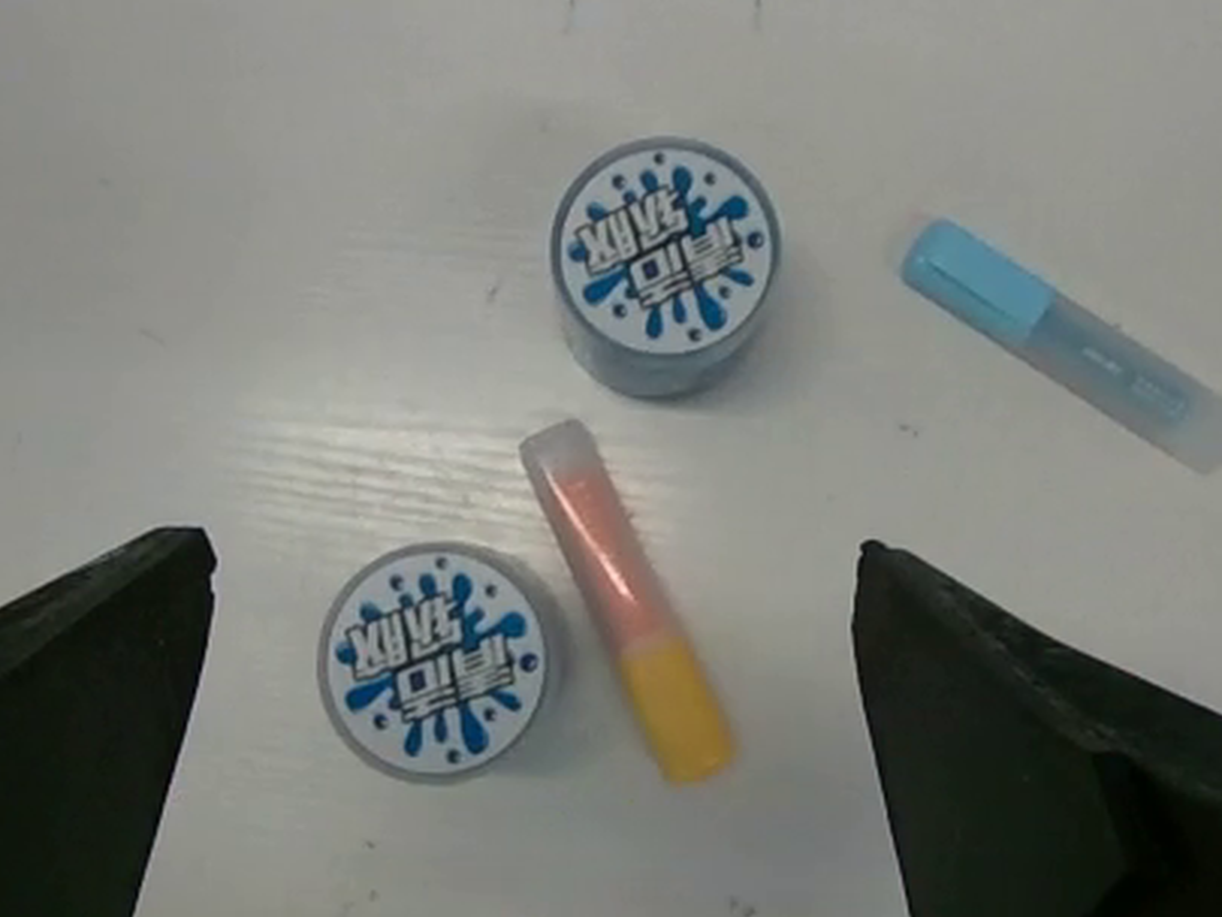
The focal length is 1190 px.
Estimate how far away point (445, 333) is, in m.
0.394
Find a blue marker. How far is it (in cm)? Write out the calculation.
Location: (951, 266)
Opposite edges: (1051, 378), (1092, 315)
Apparent size = √((1092 − 1051)² + (378 − 315)²) = 75 px
Real size ≈ 2.4 cm
Depth = focal length × real size / apparent size = 1190 × 2.4 / 75 = 38.1 cm
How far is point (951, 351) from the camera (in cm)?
38.8
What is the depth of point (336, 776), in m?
0.376
